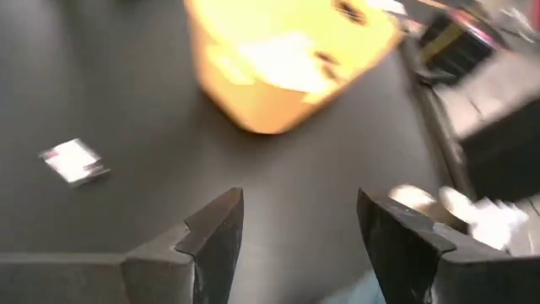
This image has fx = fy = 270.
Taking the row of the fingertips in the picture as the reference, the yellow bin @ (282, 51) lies above it.
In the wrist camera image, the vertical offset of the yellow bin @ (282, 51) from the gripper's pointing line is 5.5cm up.
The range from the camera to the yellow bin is 50.3cm.
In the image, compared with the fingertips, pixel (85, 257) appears lower.
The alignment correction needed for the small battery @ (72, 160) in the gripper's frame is 23.7cm left and 5.9cm down.
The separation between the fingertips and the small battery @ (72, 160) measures 30.8cm.
